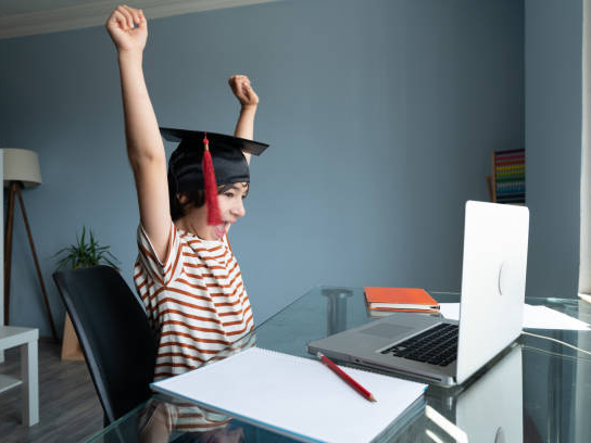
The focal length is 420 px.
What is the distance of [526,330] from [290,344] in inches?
21.0

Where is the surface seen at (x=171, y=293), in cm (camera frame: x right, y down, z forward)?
(-28, 16, 96)

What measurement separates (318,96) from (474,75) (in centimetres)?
103

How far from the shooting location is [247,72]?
3203mm

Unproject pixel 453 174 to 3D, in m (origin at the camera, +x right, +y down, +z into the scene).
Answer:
(1.03, -0.31, 2.76)

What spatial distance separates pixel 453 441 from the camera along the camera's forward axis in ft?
1.55

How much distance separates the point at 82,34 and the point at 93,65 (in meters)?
0.31

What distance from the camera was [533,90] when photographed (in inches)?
80.0

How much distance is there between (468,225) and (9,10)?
4359mm

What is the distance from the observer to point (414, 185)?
2846 mm

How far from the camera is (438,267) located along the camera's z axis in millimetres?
2793

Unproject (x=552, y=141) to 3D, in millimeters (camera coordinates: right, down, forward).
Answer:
(1038, -323, 1711)

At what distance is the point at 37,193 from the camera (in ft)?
12.3

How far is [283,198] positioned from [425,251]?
42.2 inches

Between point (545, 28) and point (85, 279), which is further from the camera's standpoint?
point (545, 28)

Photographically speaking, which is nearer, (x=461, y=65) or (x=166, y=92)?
(x=461, y=65)

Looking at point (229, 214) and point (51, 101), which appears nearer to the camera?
point (229, 214)

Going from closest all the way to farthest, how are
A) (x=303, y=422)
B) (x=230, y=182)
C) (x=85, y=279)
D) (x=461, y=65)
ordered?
(x=303, y=422)
(x=85, y=279)
(x=230, y=182)
(x=461, y=65)

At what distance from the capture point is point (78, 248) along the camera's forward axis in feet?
11.8

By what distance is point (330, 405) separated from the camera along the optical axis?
52 cm

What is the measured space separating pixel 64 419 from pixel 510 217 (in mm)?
2401

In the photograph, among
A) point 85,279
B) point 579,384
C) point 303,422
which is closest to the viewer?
point 303,422

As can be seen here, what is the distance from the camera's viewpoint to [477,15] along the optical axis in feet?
8.80
